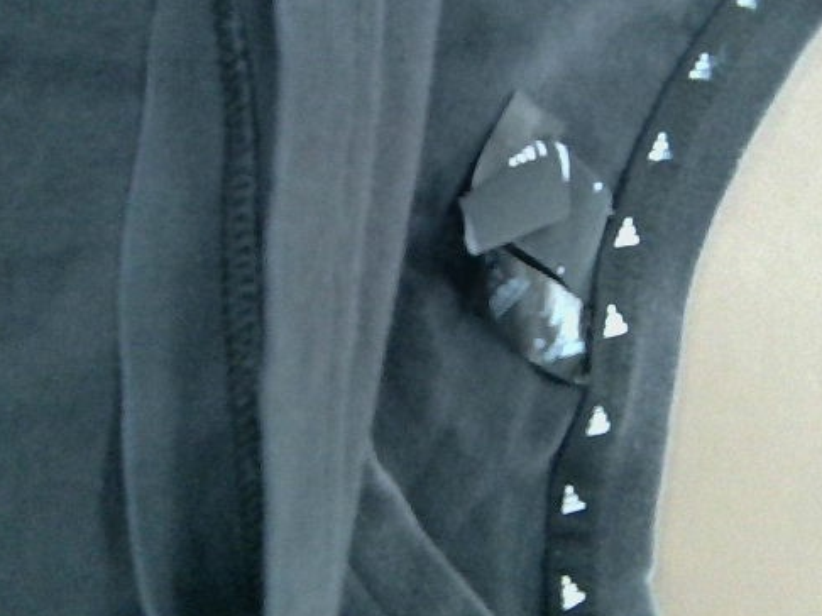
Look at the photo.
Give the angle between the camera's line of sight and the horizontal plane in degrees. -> 69
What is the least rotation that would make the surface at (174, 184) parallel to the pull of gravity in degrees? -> 72
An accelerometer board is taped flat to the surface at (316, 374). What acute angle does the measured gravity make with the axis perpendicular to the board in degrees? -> 13
